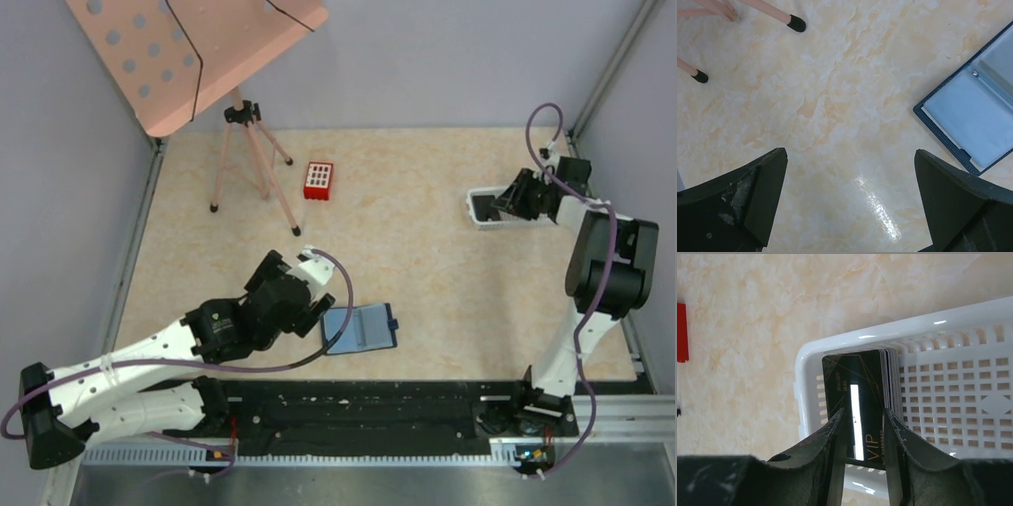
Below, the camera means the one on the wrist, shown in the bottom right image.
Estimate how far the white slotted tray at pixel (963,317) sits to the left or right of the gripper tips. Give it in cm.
4.9 cm to the right
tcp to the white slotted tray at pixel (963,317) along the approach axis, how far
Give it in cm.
1.4 cm
